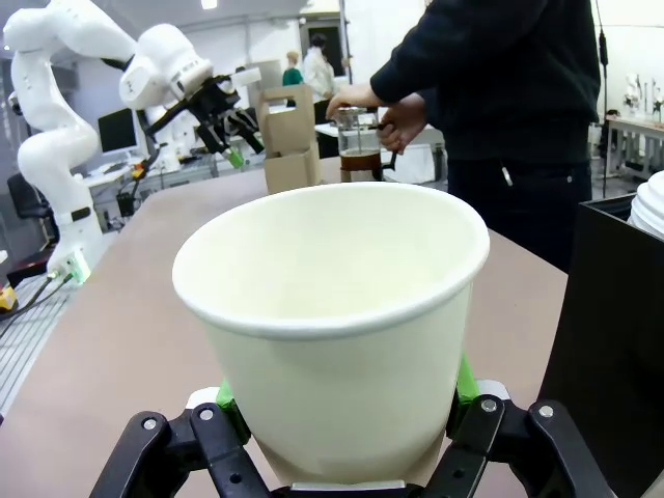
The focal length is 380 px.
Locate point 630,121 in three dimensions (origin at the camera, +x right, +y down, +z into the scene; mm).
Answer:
(3747, -1712, 3448)

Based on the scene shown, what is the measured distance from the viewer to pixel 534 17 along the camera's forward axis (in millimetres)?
387

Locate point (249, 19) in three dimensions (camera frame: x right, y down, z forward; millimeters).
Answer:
(-1420, -4120, 5506)

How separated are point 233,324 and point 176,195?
0.969m

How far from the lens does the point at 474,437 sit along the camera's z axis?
0.083 m

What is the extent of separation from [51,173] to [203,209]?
397 millimetres

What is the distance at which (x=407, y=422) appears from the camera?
0.084 meters

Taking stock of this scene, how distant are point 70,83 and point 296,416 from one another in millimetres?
7036

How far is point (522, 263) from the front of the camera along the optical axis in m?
0.406

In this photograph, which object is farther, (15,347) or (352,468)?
(15,347)

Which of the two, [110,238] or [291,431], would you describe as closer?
[291,431]

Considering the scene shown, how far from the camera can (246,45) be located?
5.645 metres

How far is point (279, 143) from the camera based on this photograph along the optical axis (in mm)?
775

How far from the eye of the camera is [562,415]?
0.273 ft

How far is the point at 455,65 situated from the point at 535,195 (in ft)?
0.743

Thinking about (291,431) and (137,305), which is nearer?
(291,431)

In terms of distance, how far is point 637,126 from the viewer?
10.929 feet
